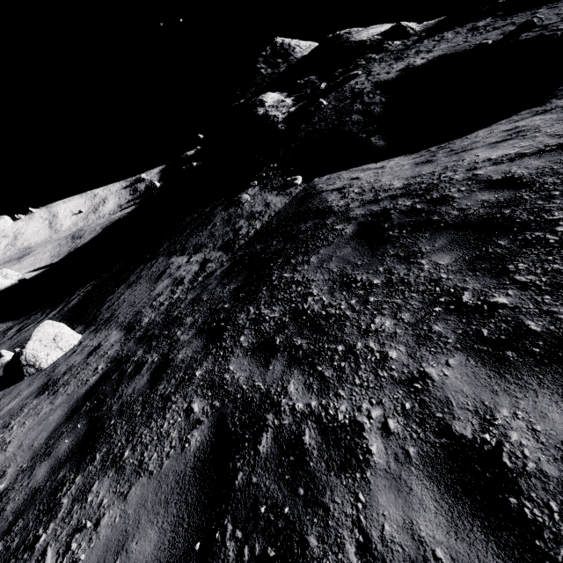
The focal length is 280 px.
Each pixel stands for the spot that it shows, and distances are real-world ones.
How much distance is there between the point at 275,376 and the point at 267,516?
124 cm

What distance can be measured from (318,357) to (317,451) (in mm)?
952

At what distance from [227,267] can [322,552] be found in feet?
22.6

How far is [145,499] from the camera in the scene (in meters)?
2.52

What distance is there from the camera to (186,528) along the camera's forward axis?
7.08 ft

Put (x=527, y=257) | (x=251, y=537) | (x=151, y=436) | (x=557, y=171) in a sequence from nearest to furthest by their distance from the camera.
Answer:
(x=251, y=537) < (x=527, y=257) < (x=151, y=436) < (x=557, y=171)

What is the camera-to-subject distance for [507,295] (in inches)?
99.5

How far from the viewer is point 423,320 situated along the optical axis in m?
2.72

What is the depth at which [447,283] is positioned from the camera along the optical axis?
2988 millimetres

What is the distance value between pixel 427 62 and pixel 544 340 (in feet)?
65.1

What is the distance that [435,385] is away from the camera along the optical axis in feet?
7.07

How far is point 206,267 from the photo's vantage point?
917cm

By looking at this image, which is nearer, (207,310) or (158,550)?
(158,550)

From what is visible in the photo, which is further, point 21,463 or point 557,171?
point 21,463

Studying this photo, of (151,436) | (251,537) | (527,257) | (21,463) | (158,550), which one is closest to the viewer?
(251,537)

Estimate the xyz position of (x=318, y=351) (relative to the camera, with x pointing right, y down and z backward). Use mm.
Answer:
(395, 756, -3045)

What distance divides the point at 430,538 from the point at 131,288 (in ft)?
39.4

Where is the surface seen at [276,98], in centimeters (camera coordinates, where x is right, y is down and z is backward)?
(-45, -1682, -2594)

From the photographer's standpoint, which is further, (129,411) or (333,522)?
(129,411)

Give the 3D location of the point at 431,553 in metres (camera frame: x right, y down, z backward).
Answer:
(0.78, 1.42, -1.47)

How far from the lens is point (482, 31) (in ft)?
54.1

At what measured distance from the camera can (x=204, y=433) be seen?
2850mm

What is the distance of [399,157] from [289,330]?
9254 millimetres
